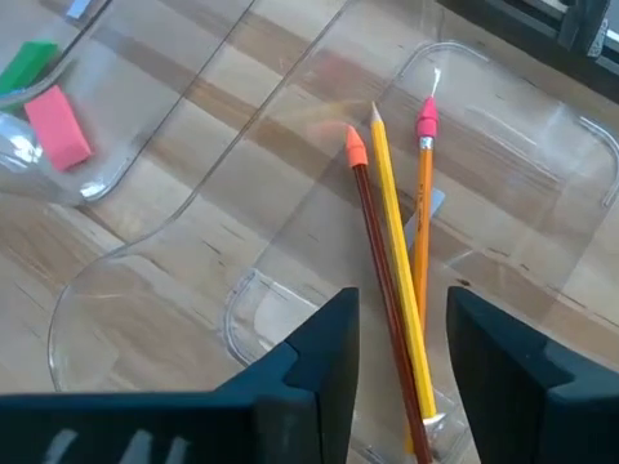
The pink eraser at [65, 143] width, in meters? 0.023 m
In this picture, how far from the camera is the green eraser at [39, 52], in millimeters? 254 mm
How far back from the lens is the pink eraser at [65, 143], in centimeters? 24.3 cm
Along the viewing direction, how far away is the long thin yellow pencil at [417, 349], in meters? 0.212 m
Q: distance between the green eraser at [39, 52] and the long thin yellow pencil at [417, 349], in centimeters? 28.7 cm
